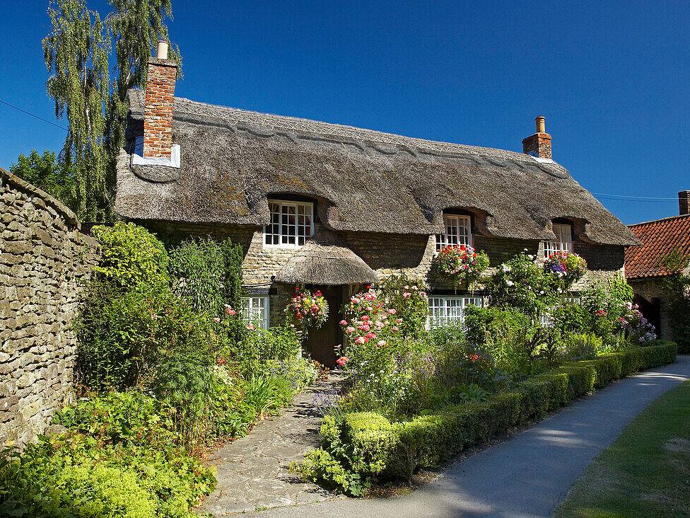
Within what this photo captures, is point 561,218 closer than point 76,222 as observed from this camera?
No

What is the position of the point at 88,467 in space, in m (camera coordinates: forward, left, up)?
(3.75, 2.02, -1.64)

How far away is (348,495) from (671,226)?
1808 cm

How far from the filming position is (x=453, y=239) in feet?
41.0

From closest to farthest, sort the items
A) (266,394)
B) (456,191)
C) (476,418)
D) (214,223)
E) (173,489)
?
(173,489)
(476,418)
(266,394)
(214,223)
(456,191)

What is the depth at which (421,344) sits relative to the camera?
8.69 m

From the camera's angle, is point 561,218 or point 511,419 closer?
point 511,419

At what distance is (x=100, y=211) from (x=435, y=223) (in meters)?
10.4

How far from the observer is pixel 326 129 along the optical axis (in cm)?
1439

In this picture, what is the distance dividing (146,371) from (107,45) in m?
13.3

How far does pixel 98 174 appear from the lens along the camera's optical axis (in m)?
14.5

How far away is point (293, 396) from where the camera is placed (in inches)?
316

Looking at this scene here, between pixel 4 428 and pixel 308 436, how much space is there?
3142 mm

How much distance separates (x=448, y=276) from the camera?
1171cm

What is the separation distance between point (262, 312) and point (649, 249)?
14.7 metres

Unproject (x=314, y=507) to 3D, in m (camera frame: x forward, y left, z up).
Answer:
(4.05, 0.26, -2.11)

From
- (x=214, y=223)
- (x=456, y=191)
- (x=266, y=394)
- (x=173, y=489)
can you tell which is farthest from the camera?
(x=456, y=191)

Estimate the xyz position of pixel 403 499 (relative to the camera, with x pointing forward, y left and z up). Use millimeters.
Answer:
(4248, -520, -2139)

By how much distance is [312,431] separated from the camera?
6037mm

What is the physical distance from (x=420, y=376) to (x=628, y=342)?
325 inches

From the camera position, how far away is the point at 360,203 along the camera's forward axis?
35.6 feet

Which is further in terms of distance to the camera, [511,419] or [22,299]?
[511,419]

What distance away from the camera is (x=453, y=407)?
5.70m
